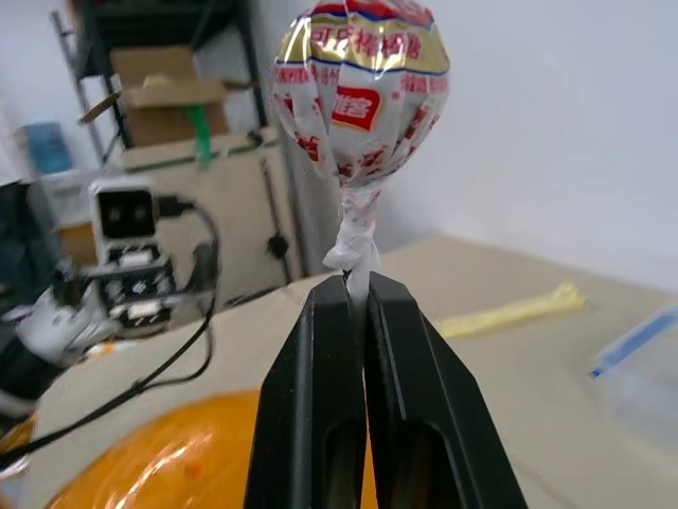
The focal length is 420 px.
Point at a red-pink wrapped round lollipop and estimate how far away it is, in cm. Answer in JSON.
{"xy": [363, 74], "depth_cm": 7.7}
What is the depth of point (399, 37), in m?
0.079
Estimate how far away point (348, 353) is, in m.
0.064
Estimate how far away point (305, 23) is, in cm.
8.2
